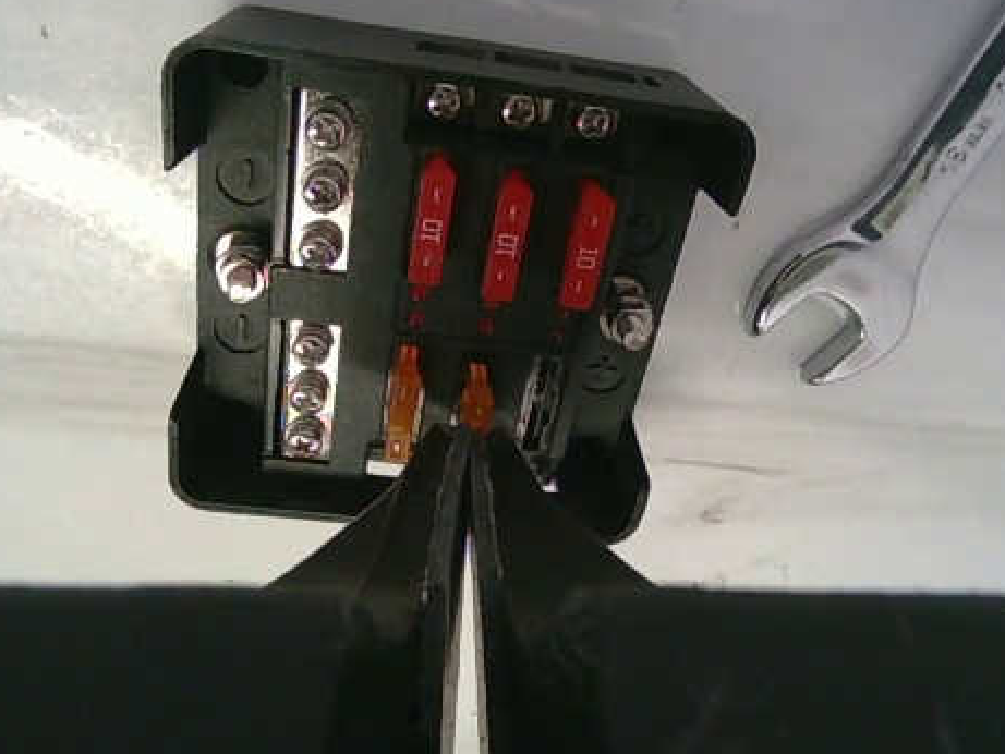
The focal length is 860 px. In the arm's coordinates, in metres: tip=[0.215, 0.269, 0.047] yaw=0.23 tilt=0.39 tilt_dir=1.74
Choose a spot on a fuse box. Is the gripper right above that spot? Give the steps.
Fuse box: at (216, 118)
Where the gripper would land: (451, 416)
Offset right in the picture ≈ -0.036 m
Offset up in the picture ≈ 0.053 m
Picture right, in the arm's axes = (cos(yaw), sin(yaw)) = (cos(0.23), sin(0.23)) = (0.974, 0.228)
Picture up, in the arm's axes = (-sin(yaw), cos(yaw)) = (-0.228, 0.974)
Move = offset right · picture right + offset up · picture up = -0.036 · (0.974, 0.228) + 0.053 · (-0.228, 0.974) = (-0.047, 0.043) m
Goal = tip + move = (0.215, 0.269) + (-0.047, 0.043) = (0.168, 0.312) m
Distance to move = √((-0.047)² + 0.043²) = 0.064 m
Lined up (within 0.02 m)? 0.064 ≥ 0.02, so no
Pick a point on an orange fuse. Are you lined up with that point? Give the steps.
Orange fuse: at (478, 391)
Where the gripper would land: (451, 416)
Offset right in the picture ≈ 0.005 m
Offset up in the picture ≈ 0.006 m
Picture right, in the arm's axes = (cos(yaw), sin(yaw)) = (cos(0.23), sin(0.23)) = (0.974, 0.228)
Picture up, in the arm's axes = (-sin(yaw), cos(yaw)) = (-0.228, 0.974)
Move = offset right · picture right + offset up · picture up = 0.005 · (0.974, 0.228) + 0.006 · (-0.228, 0.974) = (0.004, 0.007) m
Goal = tip + move = (0.215, 0.269) + (0.004, 0.007) = (0.219, 0.276) m
Distance to move = √(0.004² + 0.007²) = 0.008 m
Lined up (within 0.02 m)? 0.008 < 0.02, so yes
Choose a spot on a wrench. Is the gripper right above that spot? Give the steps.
Wrench: at (1001, 73)
Where the gripper would land: (451, 416)
Offset right in the picture ≈ 0.102 m
Offset up in the picture ≈ 0.056 m
Picture right, in the arm's axes = (cos(yaw), sin(yaw)) = (cos(0.23), sin(0.23)) = (0.974, 0.228)
Picture up, in the arm's axes = (-sin(yaw), cos(yaw)) = (-0.228, 0.974)
Move = offset right · picture right + offset up · picture up = 0.102 · (0.974, 0.228) + 0.056 · (-0.228, 0.974) = (0.087, 0.078) m
Goal = tip + move = (0.215, 0.269) + (0.087, 0.078) = (0.302, 0.347) m
Distance to move = √(0.087² + 0.078²) = 0.117 m
Lined up (within 0.02 m)? 0.117 ≥ 0.02, so no
